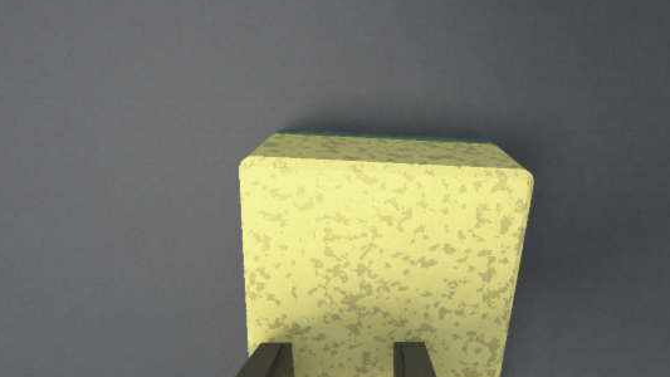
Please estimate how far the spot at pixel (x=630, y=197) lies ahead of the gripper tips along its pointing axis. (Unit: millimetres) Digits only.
39
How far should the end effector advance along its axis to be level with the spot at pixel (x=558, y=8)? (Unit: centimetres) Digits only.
3.7
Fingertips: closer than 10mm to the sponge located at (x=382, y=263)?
No
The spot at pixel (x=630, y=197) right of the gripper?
Yes
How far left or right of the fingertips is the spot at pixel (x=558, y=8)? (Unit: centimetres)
right by 6.1
